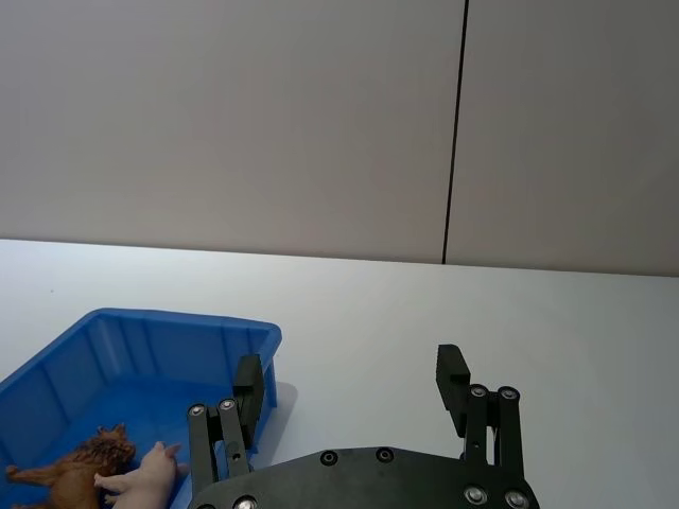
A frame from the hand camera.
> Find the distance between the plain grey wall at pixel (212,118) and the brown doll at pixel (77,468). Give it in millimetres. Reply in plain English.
approx 422 mm
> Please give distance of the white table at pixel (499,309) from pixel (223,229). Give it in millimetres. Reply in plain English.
Best guess: 397 mm.
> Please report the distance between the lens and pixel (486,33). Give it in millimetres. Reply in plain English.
452 mm.
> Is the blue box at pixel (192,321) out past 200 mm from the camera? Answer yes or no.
Yes.
